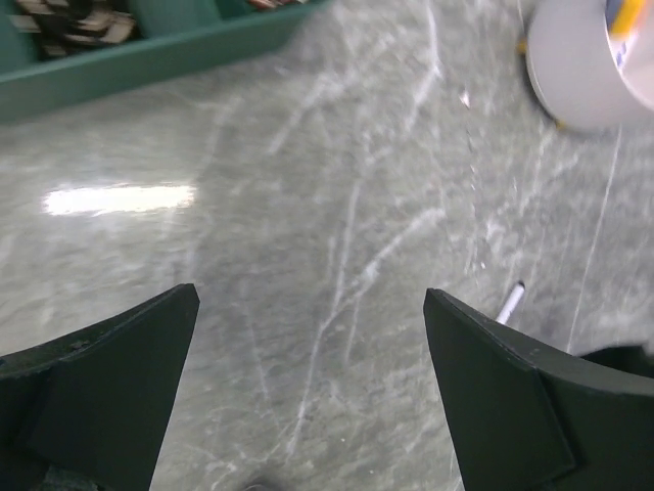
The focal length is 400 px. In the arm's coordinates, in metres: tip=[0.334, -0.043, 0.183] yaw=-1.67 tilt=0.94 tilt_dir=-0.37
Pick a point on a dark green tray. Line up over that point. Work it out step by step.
Dark green tray: at (35, 87)
Going straight down, the gripper lands at: (242, 271)
Offset right in the picture ≈ -0.122 m
Offset up in the picture ≈ 0.102 m
Picture right, in the arm's axes = (cos(yaw), sin(yaw)) = (cos(-1.67), sin(-1.67)) = (-0.099, -0.995)
Picture up, in the arm's axes = (-sin(yaw), cos(yaw)) = (0.995, -0.099)
Move = offset right × picture right + offset up × picture up = -0.122 × (-0.099, -0.995) + 0.102 × (0.995, -0.099) = (0.114, 0.111) m
Target = tip + move = (0.334, -0.043) + (0.114, 0.111) = (0.448, 0.068) m
Length of the move = √(0.114² + 0.111²) = 0.159 m
Lined up before moving (within 0.02 m)? 0.159 ≥ 0.02, so no
